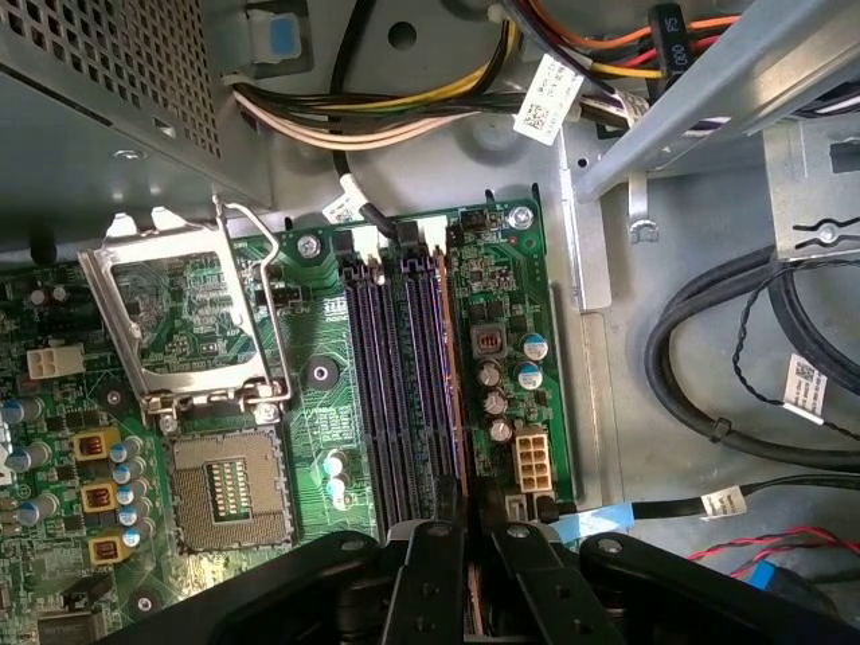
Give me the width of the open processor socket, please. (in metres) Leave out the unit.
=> 0.041
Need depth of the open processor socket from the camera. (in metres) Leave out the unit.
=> 0.186
